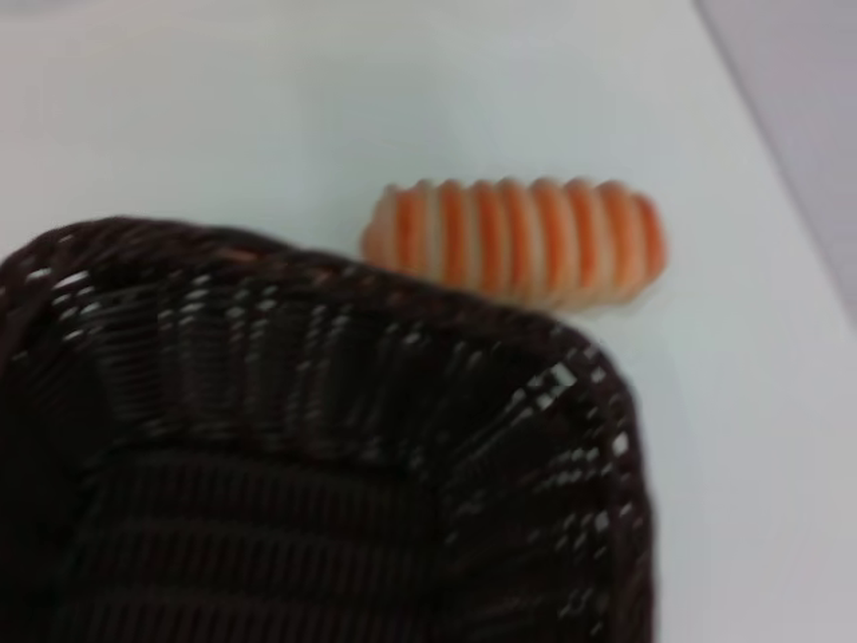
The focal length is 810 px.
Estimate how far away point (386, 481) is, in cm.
32.5
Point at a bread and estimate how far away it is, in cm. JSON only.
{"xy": [516, 240], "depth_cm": 34.6}
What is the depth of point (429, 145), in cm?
42.5
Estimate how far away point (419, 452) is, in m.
0.33
